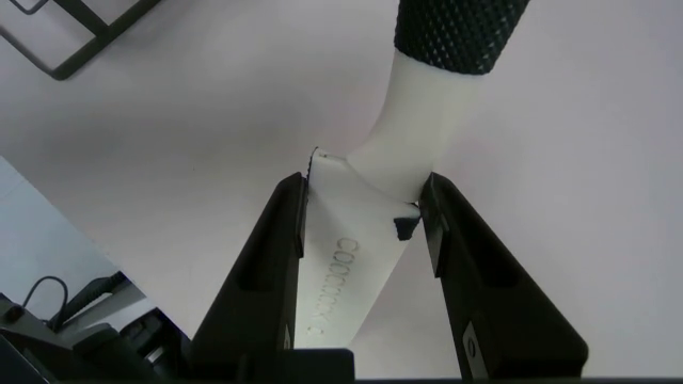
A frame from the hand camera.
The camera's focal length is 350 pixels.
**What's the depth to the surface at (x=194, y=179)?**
Its depth is about 10.4in.

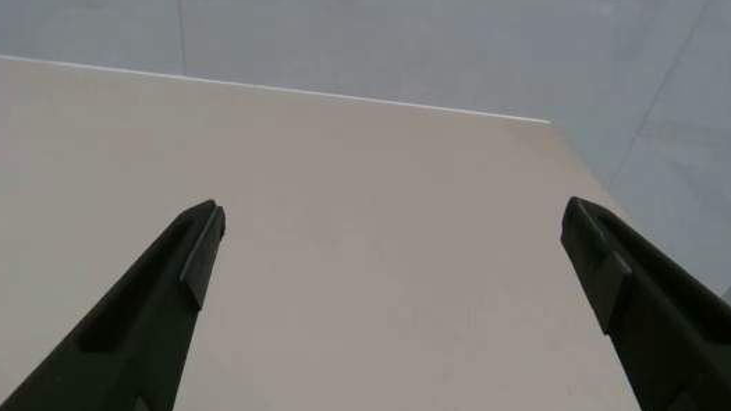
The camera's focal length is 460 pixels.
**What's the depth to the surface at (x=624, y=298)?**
Its depth is about 3.6in.

